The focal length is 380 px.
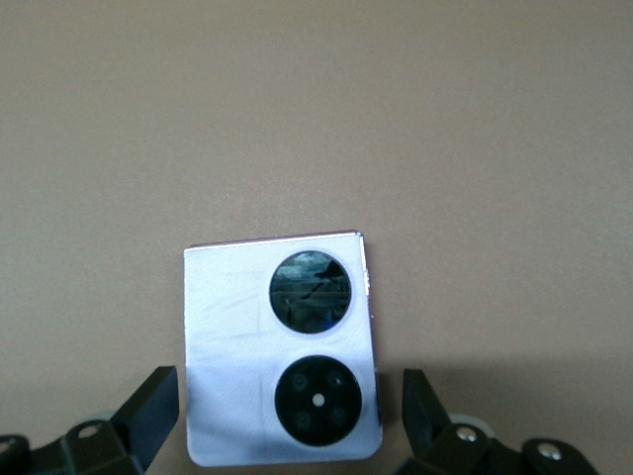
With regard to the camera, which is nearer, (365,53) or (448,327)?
(448,327)

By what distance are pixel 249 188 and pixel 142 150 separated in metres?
0.060

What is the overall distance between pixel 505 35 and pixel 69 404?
270 millimetres

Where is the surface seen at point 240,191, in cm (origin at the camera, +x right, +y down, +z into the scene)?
(-3.7, -2.3, 18.3)

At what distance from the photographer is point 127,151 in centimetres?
19.3

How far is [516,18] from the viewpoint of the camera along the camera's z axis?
0.189m

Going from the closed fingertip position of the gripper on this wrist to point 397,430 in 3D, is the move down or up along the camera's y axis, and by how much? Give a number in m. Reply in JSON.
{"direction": "down", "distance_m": 0.019}

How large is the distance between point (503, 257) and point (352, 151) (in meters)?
0.083

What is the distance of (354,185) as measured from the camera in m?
0.179

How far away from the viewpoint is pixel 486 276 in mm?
165

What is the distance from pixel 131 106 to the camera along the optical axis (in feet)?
0.651

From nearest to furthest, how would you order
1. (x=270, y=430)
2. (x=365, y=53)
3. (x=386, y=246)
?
(x=270, y=430), (x=386, y=246), (x=365, y=53)

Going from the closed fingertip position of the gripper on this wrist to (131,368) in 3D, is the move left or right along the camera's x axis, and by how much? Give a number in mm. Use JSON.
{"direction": "left", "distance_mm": 74}

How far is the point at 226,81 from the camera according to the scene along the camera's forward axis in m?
0.196

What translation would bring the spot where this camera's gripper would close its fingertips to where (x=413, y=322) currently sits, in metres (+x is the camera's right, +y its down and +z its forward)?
(0.052, -0.024, 0.000)

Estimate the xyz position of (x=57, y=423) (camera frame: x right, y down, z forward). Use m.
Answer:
(-0.117, 0.082, 0.169)

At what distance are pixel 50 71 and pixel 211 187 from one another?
0.387 feet

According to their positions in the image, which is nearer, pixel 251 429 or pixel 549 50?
pixel 251 429

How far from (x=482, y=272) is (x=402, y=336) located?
0.147ft

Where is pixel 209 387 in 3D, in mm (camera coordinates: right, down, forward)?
(-43, 58, 150)

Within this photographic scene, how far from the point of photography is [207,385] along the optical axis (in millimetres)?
150

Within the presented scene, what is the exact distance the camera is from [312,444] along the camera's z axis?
141mm

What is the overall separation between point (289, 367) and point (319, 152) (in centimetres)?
9.8

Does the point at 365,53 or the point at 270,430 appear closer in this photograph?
the point at 270,430

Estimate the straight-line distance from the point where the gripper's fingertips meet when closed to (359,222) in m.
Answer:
0.074

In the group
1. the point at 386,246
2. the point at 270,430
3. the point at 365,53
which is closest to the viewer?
the point at 270,430

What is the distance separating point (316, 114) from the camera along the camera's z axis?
0.188 meters
